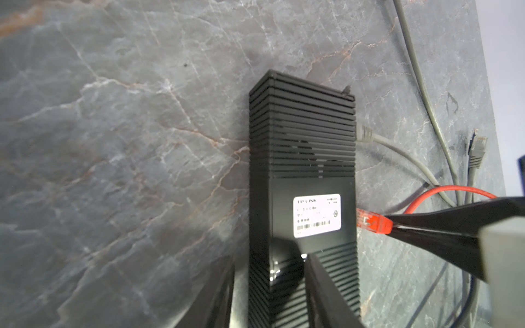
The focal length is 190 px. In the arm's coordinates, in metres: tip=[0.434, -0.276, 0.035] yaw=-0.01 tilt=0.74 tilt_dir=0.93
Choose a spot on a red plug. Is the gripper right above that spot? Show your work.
Red plug: pixel (372, 223)
Where the gripper would land: (264, 268)
Error right in the image ~ 0.089 m
Error up in the image ~ 0.012 m
Image right, in the arm's axes = (cos(yaw), sin(yaw)) = (cos(-0.01), sin(-0.01)) = (1.000, -0.010)
Image up, in the arm's axes = (-sin(yaw), cos(yaw)) = (0.010, 1.000)
Move = error right * image right + error up * image up = 0.089 * (1.000, -0.010) + 0.012 * (0.010, 1.000) = (0.089, 0.011) m
New position = tip + move = (0.434, -0.276) + (0.089, 0.011) = (0.523, -0.265) m
Length of the move = sqrt(0.089**2 + 0.011**2) = 0.090 m
Lined up (within 0.02 m)? 0.090 >= 0.02, so no
